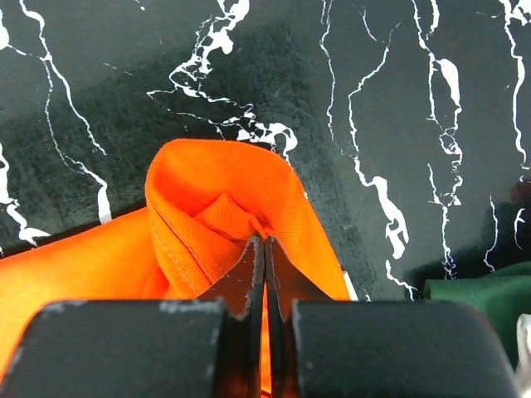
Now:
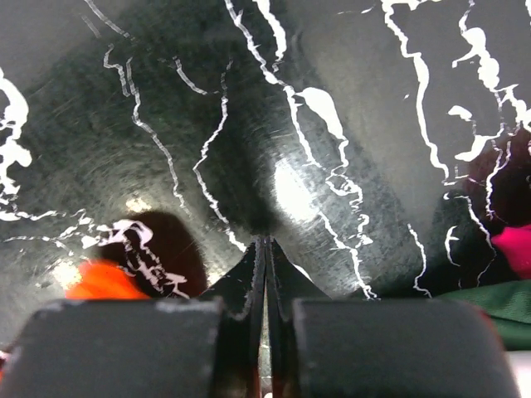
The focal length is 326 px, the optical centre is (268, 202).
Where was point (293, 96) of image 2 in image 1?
[433, 62]
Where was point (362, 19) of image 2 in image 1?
[490, 21]
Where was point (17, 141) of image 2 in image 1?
[228, 31]
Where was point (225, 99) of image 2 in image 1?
[387, 49]
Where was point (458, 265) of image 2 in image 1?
[520, 248]
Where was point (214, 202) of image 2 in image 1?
[354, 130]
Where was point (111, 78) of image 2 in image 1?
[317, 6]
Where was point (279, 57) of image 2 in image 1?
[431, 30]
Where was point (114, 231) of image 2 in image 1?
[268, 132]
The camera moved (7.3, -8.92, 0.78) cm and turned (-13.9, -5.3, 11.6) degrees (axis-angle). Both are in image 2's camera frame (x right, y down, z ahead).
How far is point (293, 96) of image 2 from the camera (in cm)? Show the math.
Same point in image 1: (433, 62)
Lens distortion: small
Corrected for the turn = (433, 62) rotated by (13.9, 5.3, -11.6) degrees = (457, -100)
Parallax in y = -100 - 96 = -196 px
Pixels from centre = -100 - 202 = -302 px
Depth = (focal length · move down - pixels from centre · move ahead) / parallax = (326 · (-8.92) - (-302) · 0.78) / (-196) = (-2907.92 - (-235.56)) / (-196) = -2672.36 / (-196) = 13.6 cm
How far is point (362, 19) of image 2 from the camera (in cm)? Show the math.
Same point in image 1: (490, 21)
Lens distortion: small
Corrected for the turn = (490, 21) rotated by (13.9, 5.3, -11.6) degrees = (531, -185)
Parallax in y = -185 - 19 = -204 px
Pixels from centre = -185 - 202 = -387 px
Depth = (focal length · move down - pixels from centre · move ahead) / parallax = (326 · (-8.92) - (-387) · 0.78) / (-204) = (-2907.92 - (-301.86)) / (-204) = -2606.06 / (-204) = 12.8 cm
